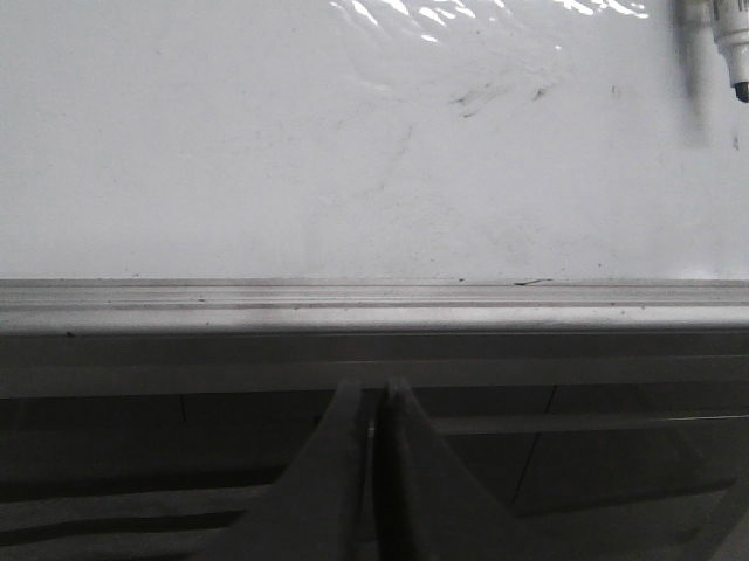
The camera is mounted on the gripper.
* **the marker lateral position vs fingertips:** right 141 millimeters
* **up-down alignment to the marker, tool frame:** up 76 millimeters
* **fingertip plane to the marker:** 146 millimeters
